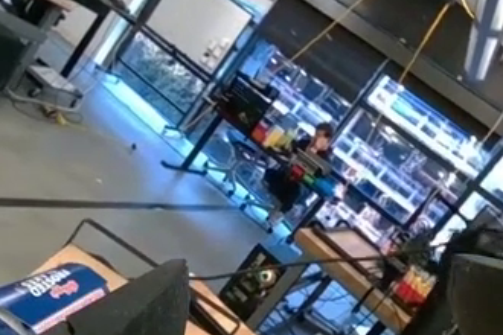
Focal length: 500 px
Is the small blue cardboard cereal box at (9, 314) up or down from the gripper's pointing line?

The gripper should go down.

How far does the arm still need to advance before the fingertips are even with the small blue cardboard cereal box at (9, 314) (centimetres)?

Estimated 6.6 centimetres.

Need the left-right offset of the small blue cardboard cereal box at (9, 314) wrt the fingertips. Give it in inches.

About 4.4 inches to the left, I think.

